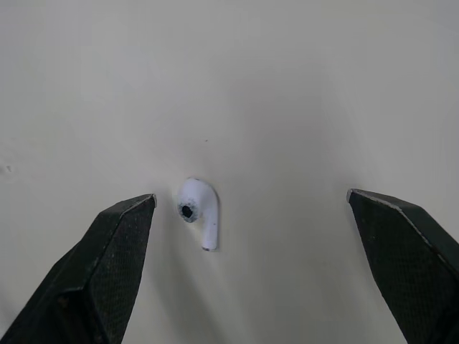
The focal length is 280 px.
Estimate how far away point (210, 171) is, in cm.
11.8
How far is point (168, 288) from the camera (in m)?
0.124
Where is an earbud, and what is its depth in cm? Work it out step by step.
Pixel: (198, 200)
Opposite edges: (179, 214), (218, 214)
Size in the image = 218 - 179 = 39 px
Actual size ≈ 1.6 cm
Depth = focal length × actual size / size in the image = 280 × 1.6 / 39 = 11.5 cm
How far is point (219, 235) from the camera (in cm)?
11.9
